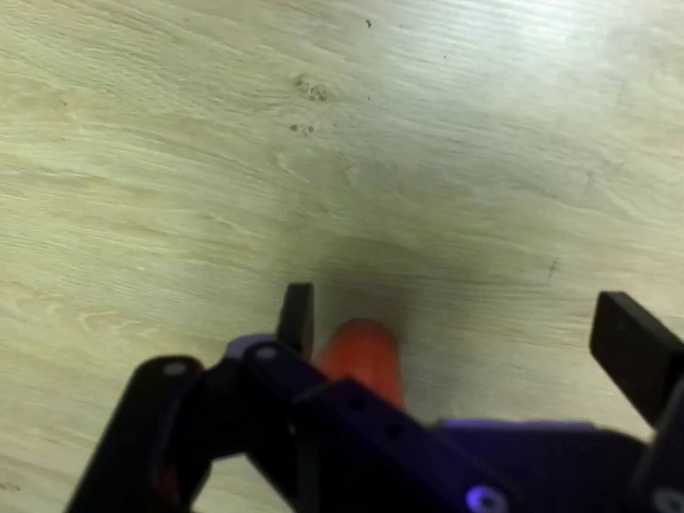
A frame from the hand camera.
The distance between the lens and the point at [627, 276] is 0.361 m.
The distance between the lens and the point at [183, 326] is 0.426 m.
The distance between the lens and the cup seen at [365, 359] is 0.335 m.
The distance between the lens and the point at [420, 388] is 0.410 m.
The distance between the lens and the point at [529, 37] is 0.325 m.
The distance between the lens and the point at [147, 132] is 0.381 m.
